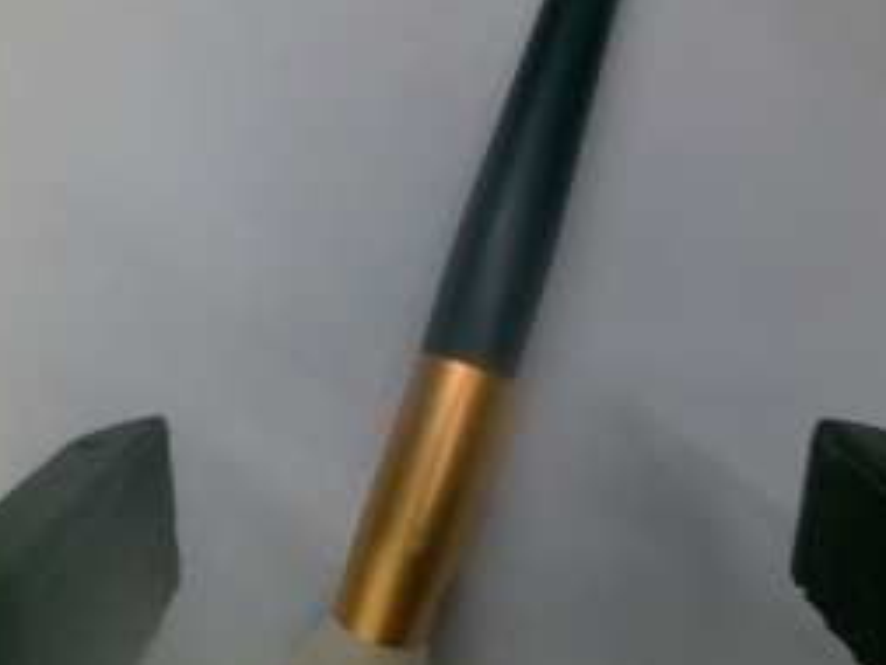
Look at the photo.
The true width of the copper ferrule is 17 millimeters.
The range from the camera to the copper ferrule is 123 millimeters.
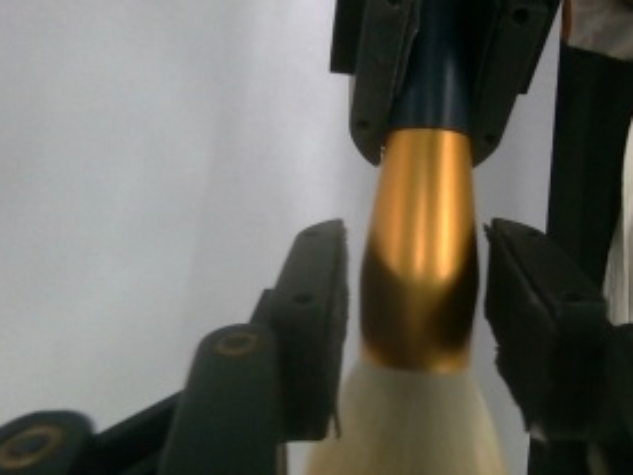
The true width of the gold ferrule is 19 millimeters.
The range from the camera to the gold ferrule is 83 millimeters.
